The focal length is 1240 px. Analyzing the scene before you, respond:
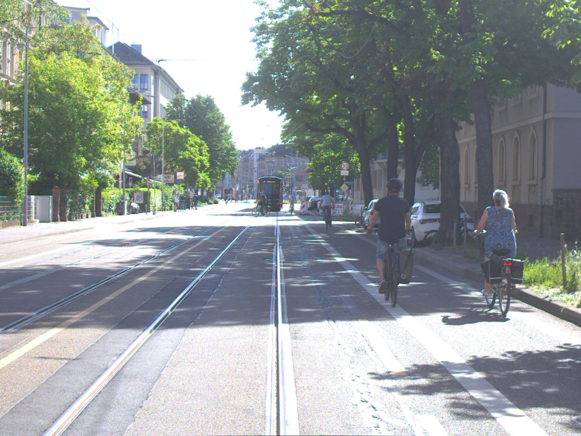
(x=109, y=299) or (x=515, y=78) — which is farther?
(x=515, y=78)

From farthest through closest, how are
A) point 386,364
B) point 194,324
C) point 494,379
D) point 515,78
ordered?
point 515,78
point 194,324
point 386,364
point 494,379

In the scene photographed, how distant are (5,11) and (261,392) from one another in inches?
1398

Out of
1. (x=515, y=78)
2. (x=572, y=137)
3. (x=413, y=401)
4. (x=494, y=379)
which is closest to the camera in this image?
(x=413, y=401)

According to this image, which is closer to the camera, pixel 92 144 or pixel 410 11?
pixel 410 11

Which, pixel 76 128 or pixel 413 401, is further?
pixel 76 128

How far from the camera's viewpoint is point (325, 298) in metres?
18.7

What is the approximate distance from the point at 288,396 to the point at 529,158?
39.0 metres

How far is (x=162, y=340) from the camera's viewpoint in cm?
1329

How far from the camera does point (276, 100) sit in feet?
222

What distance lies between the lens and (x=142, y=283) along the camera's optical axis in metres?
21.2

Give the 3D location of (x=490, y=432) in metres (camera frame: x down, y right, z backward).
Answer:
(1.41, 1.32, -8.22)

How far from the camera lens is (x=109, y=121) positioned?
6791 cm

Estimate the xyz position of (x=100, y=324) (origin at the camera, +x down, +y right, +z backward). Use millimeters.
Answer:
(1234, -2209, -14503)

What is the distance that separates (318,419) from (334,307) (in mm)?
8845

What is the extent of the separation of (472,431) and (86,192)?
62419mm

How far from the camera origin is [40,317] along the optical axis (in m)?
15.5

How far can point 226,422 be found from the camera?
27.4 feet

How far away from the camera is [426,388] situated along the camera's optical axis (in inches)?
399

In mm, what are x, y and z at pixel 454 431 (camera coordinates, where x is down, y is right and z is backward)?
(1413, 1093, -8304)

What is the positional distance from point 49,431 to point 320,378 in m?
3.13

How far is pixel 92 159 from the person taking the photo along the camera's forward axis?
2545 inches

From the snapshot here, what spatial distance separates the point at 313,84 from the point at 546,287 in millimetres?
41314
